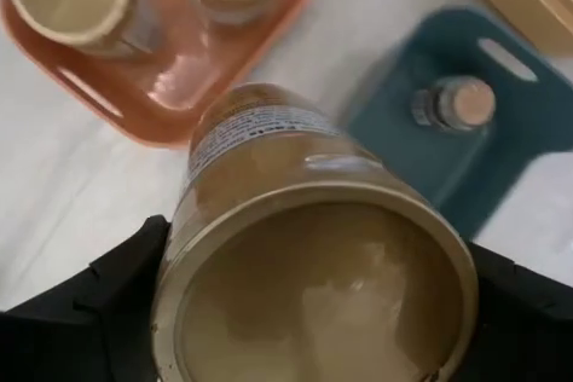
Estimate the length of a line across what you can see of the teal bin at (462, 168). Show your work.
Physical size ≈ 13.0 cm
Opposite edges: (399, 52), (525, 168)
Size in the image = √((525 - 399)² + (168 - 52)²) = 171 px
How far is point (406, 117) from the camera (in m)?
0.32
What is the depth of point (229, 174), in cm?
7.7
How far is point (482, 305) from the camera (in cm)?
6.9
